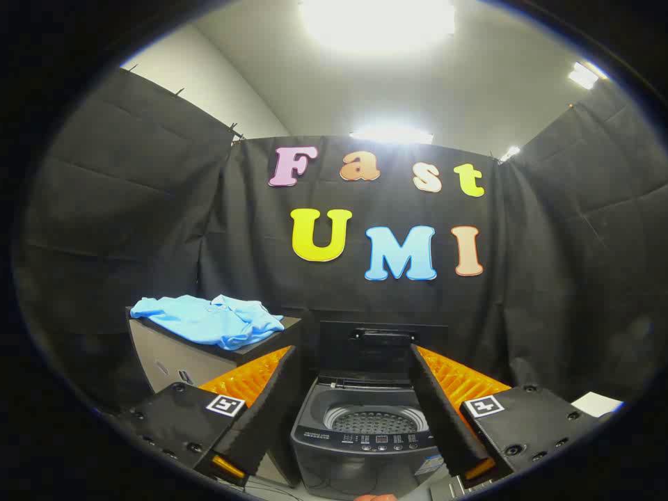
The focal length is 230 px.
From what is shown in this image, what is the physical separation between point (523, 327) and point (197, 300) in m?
1.250

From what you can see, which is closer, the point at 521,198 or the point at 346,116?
the point at 521,198

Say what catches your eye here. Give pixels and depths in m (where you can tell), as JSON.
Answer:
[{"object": "light blue shirt", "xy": [211, 319], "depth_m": 0.397}, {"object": "low cabinet", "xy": [182, 361], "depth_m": 0.323}, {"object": "top-loading washing machine", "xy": [364, 438]}]

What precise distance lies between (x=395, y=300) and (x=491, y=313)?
53.5 cm

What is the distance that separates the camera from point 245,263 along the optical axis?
112.0 centimetres

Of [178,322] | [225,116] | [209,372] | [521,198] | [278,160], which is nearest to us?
[209,372]

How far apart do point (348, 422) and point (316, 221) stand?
3.432 feet

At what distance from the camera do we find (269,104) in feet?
7.624

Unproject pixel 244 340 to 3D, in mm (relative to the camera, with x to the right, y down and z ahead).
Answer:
(-155, 170, 336)

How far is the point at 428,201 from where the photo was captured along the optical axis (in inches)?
45.17

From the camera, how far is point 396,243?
1112 millimetres

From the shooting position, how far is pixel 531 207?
0.813m

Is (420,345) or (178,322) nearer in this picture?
(178,322)

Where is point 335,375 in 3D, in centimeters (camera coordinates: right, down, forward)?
(-0.5, 39.0, 53.8)

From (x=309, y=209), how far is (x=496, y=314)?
47.36 inches

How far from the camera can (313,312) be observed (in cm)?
109.6

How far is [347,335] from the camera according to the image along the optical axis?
56.0cm

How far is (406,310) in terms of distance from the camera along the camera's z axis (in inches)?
40.64
